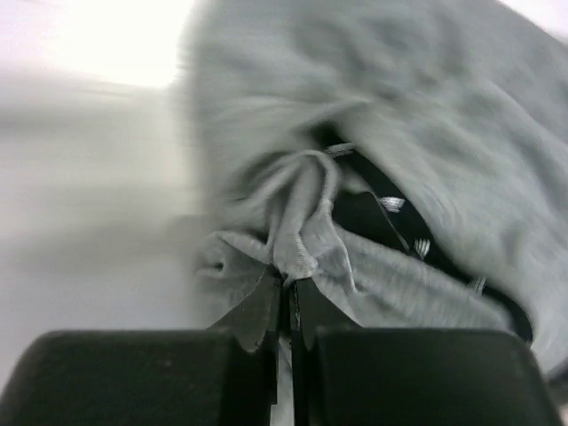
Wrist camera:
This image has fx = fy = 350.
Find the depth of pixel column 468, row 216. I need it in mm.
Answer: 209 millimetres
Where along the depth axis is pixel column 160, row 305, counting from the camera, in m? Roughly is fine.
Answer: 0.17 metres
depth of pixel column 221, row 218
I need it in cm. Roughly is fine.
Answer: 17 centimetres
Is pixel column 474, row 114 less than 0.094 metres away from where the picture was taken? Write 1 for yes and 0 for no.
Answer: 0
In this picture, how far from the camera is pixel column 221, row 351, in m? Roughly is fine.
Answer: 0.03 metres
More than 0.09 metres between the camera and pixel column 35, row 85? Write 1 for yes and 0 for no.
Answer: 1
